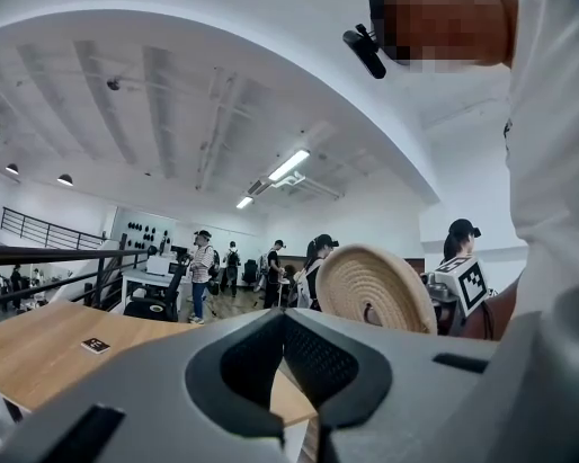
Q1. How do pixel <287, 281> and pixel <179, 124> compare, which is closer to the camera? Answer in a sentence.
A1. That's pixel <179, 124>.

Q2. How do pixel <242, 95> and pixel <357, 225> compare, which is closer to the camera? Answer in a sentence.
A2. Pixel <242, 95> is nearer.

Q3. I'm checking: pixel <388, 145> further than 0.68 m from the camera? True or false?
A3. true

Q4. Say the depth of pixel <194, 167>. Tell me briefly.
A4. 4.44 m, roughly.

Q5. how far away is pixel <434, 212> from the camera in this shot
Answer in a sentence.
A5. It's roughly 1.89 m from the lens.

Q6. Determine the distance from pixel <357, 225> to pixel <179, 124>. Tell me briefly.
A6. Approximately 4.19 m.

